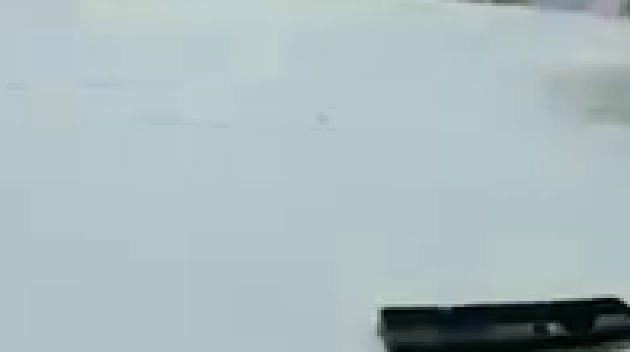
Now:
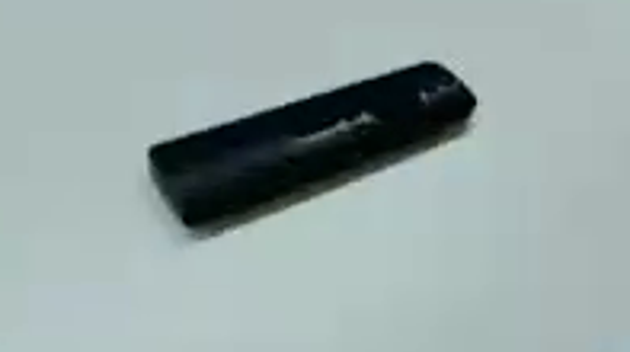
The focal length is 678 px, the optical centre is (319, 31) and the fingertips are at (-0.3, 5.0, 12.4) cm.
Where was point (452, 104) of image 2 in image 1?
[621, 326]
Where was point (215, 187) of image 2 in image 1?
[424, 343]
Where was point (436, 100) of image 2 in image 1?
[610, 322]
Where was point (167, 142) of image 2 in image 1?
[395, 308]
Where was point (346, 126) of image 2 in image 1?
[537, 326]
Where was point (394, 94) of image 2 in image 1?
[580, 313]
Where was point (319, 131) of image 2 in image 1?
[516, 324]
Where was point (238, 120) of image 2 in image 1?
[454, 306]
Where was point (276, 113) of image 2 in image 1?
[485, 308]
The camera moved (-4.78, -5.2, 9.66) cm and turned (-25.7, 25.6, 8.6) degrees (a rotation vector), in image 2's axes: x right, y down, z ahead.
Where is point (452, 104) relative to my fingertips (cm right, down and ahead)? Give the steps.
In image 1: (621, 326)
Lens distortion: too large to triangulate
Depth by eye ~ 30.8 cm
Right of the camera ~ 6.2 cm
Down from the camera ~ 3.3 cm
From the fingertips = (right, down, depth) - fingertips = (6.2, 3.3, 30.8) - (-0.3, 5.0, 12.4) = (6.5, -1.7, 18.4) cm
Between the fingers? no
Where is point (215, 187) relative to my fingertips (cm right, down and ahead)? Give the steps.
In image 1: (424, 343)
Lens distortion: too large to triangulate
Depth by eye ~ 24.4 cm
Right of the camera = (x - centre x) * depth / focal length = (215 - 319) * 24.4 / 678 = -3.7 cm
Down from the camera = (y - centre y) * depth / focal length = (187 - 31) * 24.4 / 678 = 5.6 cm
From the fingertips = (right, down, depth) - fingertips = (-3.7, 5.6, 24.4) - (-0.3, 5.0, 12.4) = (-3.4, 0.6, 12.0) cm
Between the fingers? no
